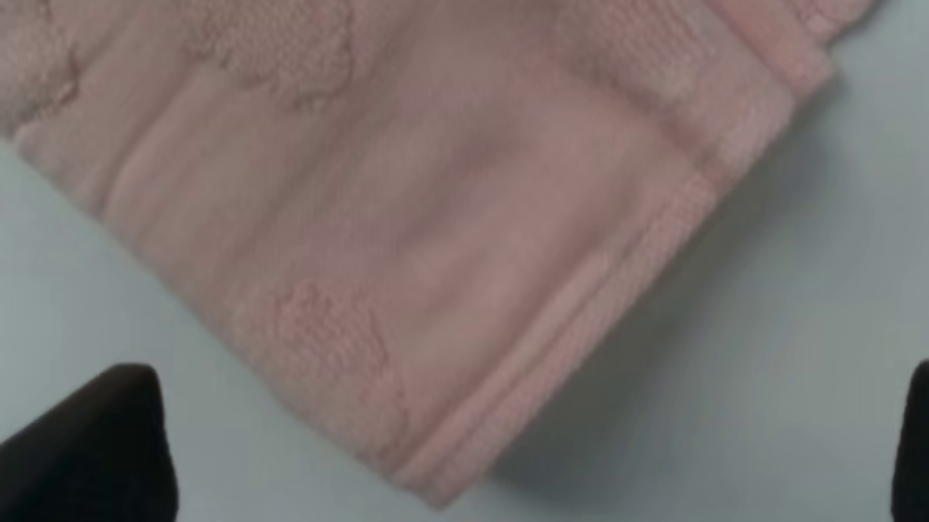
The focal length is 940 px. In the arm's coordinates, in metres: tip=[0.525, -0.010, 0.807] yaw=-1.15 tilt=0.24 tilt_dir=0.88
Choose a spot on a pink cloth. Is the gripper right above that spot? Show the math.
Pink cloth: at (409, 86)
Where the gripper would land: (534, 266)
Gap right in the image ≈ -0.025 m
Gap up in the image ≈ 0.031 m
Image right, in the arm's axes = (cos(yaw), sin(yaw)) = (cos(-1.15), sin(-1.15)) = (0.408, -0.913)
Image up, in the arm's axes = (-sin(yaw), cos(yaw)) = (0.913, 0.408)
Move = gap right × image right + gap up × image up = -0.025 × (0.408, -0.913) + 0.031 × (0.913, 0.408) = (0.018, 0.035) m
Target = tip + move = (0.525, -0.010) + (0.018, 0.035) = (0.543, 0.025) m
Length of the move = √(0.018² + 0.035²) = 0.039 m
Lined up (within 0.02 m)? 0.039 ≥ 0.02, so no
